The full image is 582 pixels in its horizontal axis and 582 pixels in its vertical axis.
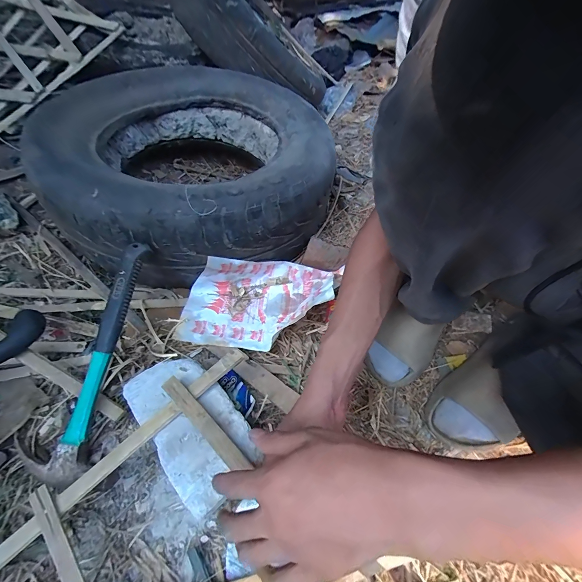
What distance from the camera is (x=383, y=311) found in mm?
361

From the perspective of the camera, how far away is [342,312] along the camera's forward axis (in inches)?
13.76

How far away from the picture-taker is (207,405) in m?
0.38

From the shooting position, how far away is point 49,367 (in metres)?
0.43

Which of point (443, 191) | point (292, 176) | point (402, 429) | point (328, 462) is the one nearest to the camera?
point (443, 191)

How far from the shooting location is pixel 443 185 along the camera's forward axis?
0.12m

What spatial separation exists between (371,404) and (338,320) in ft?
0.61

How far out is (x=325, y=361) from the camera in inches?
12.97

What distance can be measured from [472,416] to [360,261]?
0.29 metres

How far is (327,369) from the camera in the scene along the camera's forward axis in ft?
1.07

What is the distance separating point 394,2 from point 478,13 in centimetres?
253.1

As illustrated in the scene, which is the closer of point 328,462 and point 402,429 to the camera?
point 328,462

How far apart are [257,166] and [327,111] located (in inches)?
18.69

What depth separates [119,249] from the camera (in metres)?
0.48

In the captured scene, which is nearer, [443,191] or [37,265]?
[443,191]

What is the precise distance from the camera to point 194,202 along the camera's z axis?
450 mm

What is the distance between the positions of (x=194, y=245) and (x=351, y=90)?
121.8 centimetres

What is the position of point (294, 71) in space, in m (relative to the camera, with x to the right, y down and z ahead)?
(0.010, -0.692, 0.925)

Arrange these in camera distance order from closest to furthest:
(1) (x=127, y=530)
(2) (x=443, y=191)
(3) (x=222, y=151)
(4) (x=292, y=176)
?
(2) (x=443, y=191) < (1) (x=127, y=530) < (4) (x=292, y=176) < (3) (x=222, y=151)

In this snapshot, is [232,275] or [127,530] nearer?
[127,530]

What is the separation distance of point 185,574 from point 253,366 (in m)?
0.25

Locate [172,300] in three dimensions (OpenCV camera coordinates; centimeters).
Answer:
(-21.8, 1.7, 53.9)

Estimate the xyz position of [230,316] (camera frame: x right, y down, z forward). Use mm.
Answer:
(-111, 46, 535)
